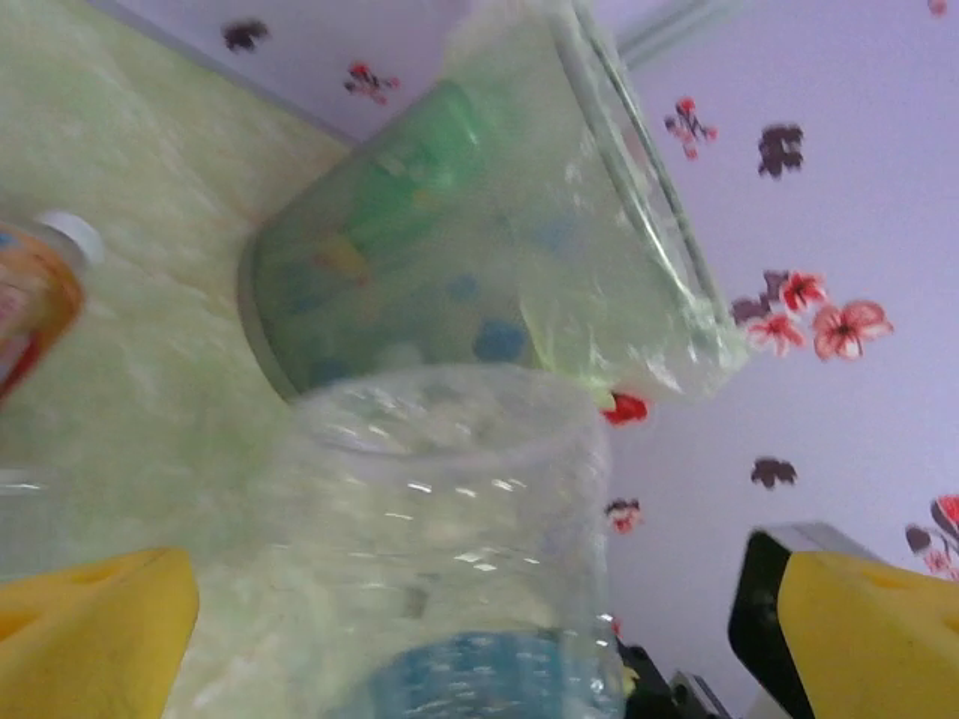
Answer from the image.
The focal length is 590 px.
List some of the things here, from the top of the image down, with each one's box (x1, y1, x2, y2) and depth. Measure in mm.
- trash bin: [240, 0, 746, 400], 305 mm
- orange bottle: [0, 211, 105, 401], 258 mm
- clear plastic container: [0, 467, 63, 583], 270 mm

